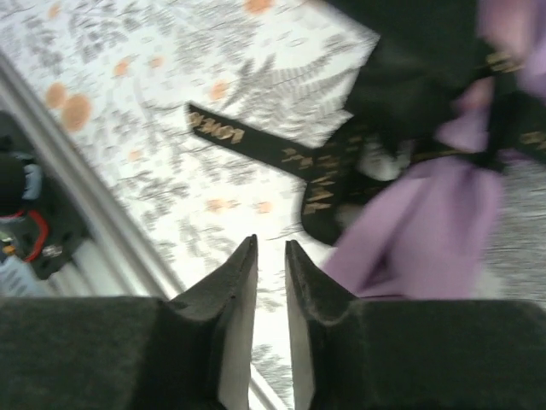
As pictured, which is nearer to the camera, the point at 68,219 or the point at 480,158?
the point at 480,158

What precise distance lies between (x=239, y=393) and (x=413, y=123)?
135mm

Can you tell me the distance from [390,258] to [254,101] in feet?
0.537

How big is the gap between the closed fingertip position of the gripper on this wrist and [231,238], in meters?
0.112

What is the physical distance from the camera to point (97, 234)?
304 millimetres

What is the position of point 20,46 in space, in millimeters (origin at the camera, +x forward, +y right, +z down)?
(386, -296, -182)

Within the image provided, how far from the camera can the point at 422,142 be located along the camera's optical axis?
18.4 centimetres

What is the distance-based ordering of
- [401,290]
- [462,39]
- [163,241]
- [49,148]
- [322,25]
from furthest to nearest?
[49,148]
[163,241]
[322,25]
[401,290]
[462,39]

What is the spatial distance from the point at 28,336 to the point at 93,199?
317 mm

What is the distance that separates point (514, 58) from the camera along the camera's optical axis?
153 mm

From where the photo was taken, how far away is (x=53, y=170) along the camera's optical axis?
0.337m

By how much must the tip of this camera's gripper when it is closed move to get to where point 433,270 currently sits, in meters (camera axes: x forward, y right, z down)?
(0.007, 0.076, 0.012)

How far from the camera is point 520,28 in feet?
0.532

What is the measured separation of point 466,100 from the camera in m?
0.159

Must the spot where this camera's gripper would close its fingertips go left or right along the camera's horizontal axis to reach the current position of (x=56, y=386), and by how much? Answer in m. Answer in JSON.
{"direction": "left", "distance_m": 0.017}

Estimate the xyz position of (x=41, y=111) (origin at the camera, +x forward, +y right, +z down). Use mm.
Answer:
(357, -251, -99)

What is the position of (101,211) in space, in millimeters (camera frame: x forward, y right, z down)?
(306, -159, 7)

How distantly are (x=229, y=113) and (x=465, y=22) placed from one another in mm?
186

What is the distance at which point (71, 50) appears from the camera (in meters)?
0.353

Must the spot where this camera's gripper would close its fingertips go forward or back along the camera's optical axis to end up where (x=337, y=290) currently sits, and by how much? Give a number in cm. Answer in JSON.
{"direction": "back", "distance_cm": 6.2}

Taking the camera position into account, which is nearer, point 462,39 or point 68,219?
point 462,39

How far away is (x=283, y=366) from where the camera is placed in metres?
0.229

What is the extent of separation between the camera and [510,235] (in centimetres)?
19.4

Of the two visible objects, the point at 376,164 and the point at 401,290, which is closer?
the point at 401,290

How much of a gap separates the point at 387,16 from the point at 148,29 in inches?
10.95

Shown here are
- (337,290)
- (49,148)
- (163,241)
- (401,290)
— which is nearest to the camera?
(337,290)

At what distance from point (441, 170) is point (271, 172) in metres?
0.120
